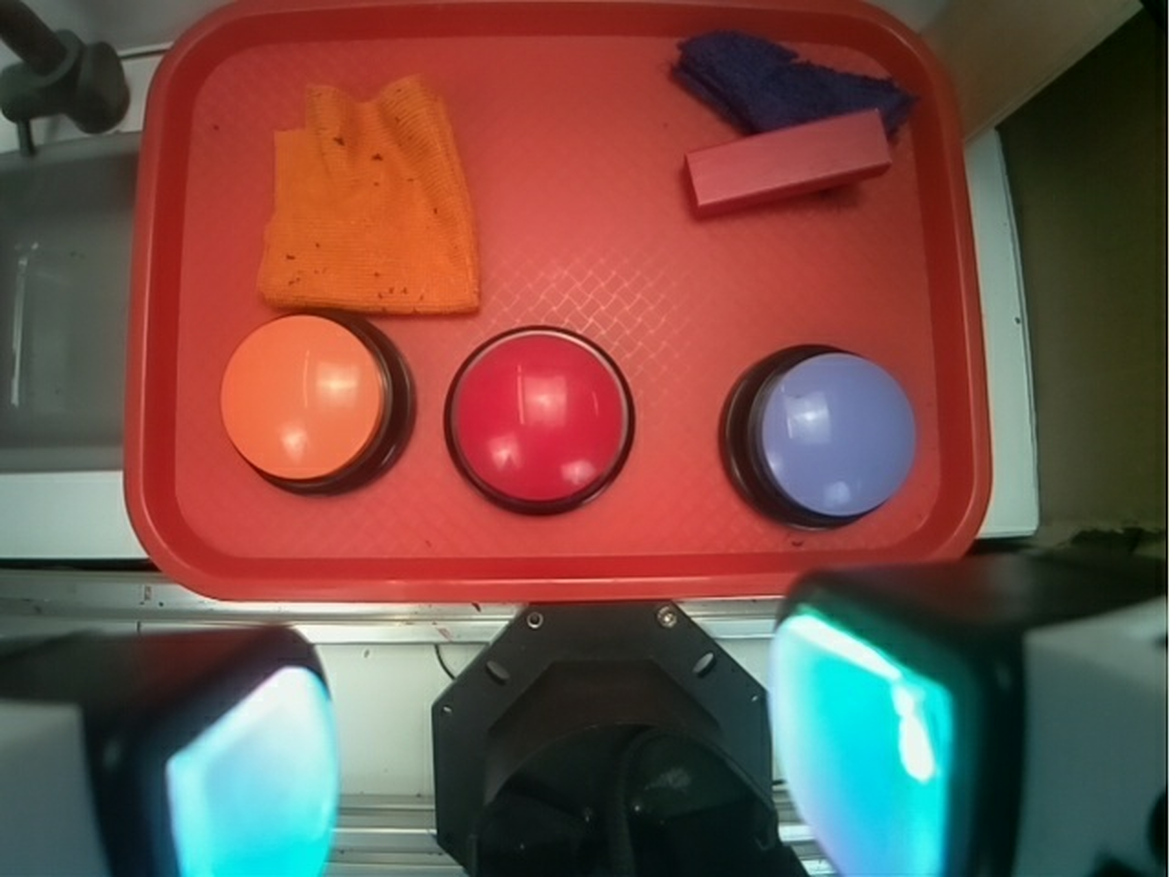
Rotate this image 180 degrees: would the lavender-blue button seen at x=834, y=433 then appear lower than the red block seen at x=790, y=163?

No.

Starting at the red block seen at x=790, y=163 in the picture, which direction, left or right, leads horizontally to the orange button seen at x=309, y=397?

Left.

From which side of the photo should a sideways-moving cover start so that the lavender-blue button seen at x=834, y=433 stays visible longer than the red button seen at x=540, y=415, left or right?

Left.

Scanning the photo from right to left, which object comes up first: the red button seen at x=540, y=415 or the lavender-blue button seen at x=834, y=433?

The lavender-blue button.

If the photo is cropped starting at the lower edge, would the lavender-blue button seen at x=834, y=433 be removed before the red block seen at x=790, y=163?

Yes.

